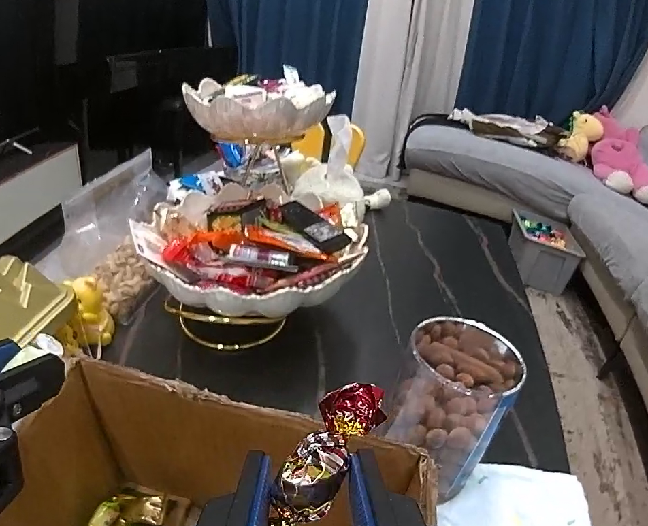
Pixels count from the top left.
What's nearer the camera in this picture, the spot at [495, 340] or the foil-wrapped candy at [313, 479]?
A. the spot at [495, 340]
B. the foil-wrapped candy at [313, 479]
B
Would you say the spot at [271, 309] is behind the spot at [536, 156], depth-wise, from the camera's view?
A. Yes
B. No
B
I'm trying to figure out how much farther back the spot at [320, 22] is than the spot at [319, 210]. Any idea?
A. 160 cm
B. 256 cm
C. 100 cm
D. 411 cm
A
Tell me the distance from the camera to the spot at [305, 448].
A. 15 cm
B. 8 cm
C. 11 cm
C
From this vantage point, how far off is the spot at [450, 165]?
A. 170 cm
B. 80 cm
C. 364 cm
A
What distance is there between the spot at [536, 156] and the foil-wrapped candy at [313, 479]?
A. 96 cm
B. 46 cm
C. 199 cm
C
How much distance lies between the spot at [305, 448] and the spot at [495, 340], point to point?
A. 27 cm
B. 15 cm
A
